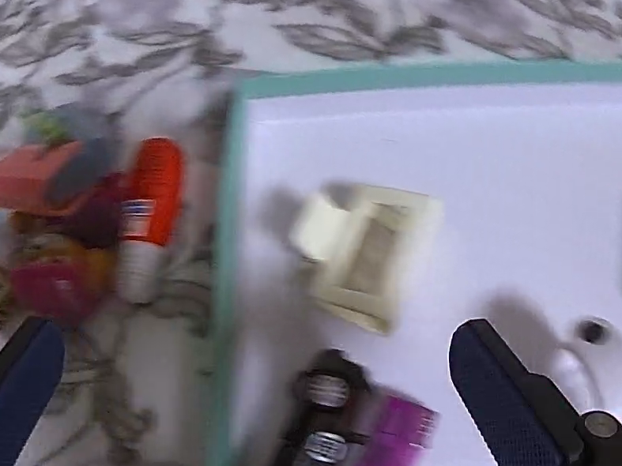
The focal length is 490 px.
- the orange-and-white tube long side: 7.6 centimetres
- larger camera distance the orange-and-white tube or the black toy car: the orange-and-white tube
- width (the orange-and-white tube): 2.4 centimetres
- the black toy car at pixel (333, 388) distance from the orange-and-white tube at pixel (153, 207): 10.9 centimetres
